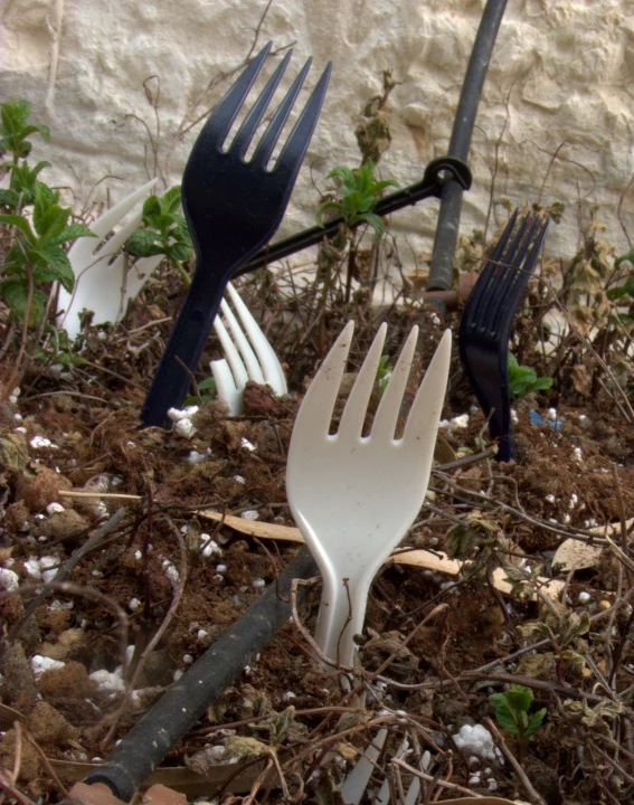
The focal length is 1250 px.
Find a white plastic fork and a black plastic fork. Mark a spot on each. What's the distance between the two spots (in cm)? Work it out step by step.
White plastic fork: pixel (360, 480), depth ≈ 22.6 cm
Black plastic fork: pixel (232, 214), depth ≈ 27.1 cm
Offset across the image ≈ 6.1 cm
Depth offset = 27.1 − 22.6 = 4.5 cm
Distance = √(offset across the image² + depth offset²) = √(6.1² + 4.5²) = 7.6 cm
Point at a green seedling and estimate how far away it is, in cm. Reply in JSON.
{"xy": [357, 208], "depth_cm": 33.1}
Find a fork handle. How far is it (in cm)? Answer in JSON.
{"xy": [183, 349], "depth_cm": 27.5}
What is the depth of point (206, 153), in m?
0.273
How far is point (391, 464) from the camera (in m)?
0.225
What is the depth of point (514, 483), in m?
0.268
